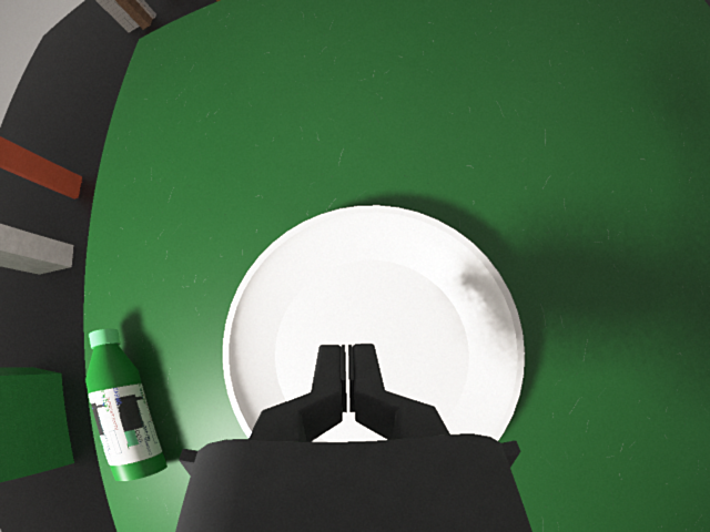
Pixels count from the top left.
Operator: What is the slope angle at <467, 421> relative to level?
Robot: 27 degrees
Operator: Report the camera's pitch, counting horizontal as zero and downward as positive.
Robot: 76 degrees
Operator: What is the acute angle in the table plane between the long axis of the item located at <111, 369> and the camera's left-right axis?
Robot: 71 degrees
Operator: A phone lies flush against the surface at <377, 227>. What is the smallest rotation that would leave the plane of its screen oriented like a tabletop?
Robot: 35 degrees
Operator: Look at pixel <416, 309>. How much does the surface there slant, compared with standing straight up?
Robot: 90 degrees
